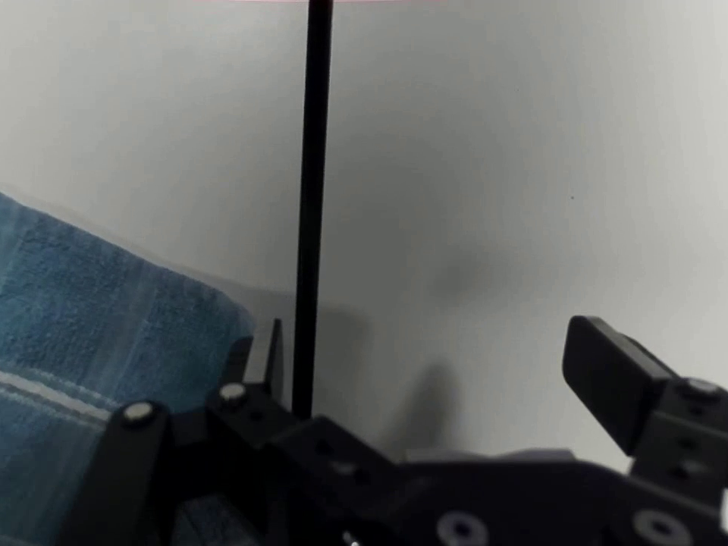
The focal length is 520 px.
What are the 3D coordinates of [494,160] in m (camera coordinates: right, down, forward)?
(0.056, -0.049, 0.231)

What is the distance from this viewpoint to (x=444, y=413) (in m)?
0.226

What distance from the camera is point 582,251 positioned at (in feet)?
0.805

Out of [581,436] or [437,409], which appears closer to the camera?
[437,409]

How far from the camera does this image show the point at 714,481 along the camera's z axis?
86mm

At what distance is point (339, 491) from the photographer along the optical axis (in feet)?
0.259

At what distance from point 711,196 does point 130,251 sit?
0.268m

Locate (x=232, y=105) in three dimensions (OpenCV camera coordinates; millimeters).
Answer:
(-51, -65, 196)

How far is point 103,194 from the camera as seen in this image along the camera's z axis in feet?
0.601

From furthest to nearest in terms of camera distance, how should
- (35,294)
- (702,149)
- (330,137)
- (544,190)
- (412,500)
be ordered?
(702,149) > (544,190) > (330,137) > (35,294) > (412,500)

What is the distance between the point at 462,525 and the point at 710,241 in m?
0.253

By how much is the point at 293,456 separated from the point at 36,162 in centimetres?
15.5

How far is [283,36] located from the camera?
0.202m

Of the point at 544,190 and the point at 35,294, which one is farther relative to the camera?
the point at 544,190

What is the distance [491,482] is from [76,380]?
0.156 meters

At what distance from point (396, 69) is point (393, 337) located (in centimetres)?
11.1

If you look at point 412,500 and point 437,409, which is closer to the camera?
point 412,500

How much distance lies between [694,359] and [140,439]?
0.264 meters

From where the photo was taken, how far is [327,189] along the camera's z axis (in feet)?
0.685

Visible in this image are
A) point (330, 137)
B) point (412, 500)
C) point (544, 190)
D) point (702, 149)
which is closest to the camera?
point (412, 500)

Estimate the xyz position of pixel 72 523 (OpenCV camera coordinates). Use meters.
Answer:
(-0.044, 0.038, 0.075)

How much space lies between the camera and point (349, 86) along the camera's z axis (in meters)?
0.211

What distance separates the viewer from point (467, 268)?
228 mm
